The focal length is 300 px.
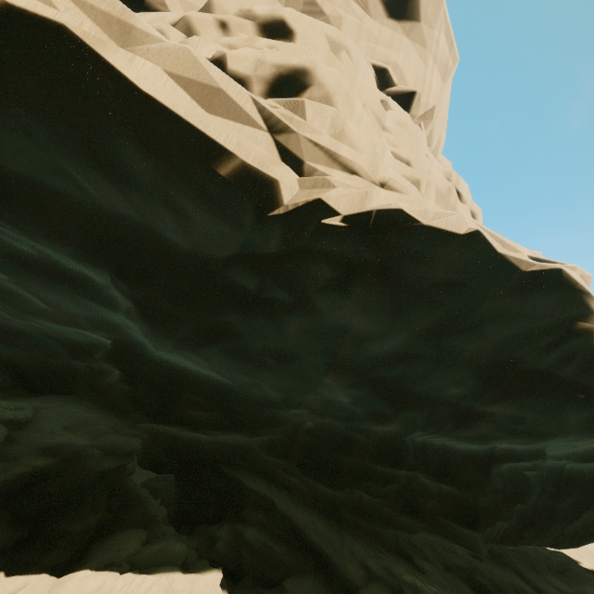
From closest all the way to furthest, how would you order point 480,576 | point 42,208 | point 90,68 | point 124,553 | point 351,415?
point 90,68, point 42,208, point 124,553, point 351,415, point 480,576

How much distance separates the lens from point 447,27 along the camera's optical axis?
61.8ft

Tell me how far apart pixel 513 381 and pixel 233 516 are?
440 inches

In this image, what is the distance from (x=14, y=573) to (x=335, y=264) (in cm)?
727

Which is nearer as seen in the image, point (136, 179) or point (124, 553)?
point (136, 179)

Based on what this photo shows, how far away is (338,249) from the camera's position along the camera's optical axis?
15.0ft

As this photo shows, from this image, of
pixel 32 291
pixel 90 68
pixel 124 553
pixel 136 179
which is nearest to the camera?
pixel 90 68

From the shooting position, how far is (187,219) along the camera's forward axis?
486cm

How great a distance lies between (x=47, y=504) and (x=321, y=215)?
286 inches

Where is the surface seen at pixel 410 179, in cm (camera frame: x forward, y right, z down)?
(785, 300, -310)

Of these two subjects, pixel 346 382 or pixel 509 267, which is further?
pixel 346 382

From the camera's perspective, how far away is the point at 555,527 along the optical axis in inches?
496

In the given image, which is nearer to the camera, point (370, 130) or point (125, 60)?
point (125, 60)

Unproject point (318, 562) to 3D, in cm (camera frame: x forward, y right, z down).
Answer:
(960, 71, 860)

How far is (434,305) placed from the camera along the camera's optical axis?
17.2 feet

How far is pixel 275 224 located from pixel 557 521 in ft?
55.8

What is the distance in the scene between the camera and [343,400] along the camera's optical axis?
8.34m

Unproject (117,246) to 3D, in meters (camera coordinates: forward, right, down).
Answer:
(5.15, -3.11, -0.88)

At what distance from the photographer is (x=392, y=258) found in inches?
175

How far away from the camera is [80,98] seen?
138 inches

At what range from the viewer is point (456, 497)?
31.2 ft

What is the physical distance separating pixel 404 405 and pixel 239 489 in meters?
8.90

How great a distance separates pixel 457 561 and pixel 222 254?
615 inches
